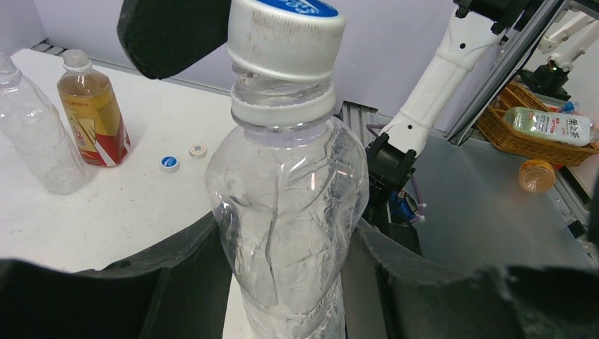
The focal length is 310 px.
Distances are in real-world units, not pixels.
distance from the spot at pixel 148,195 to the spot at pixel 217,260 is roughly 43.1 cm
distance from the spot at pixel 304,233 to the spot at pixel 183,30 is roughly 6.5 cm
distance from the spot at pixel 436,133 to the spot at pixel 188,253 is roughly 81.5 cm
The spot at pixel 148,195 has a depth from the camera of 48.7 cm.
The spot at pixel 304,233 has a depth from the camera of 9.6 cm.
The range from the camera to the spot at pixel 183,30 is 7.3 cm.
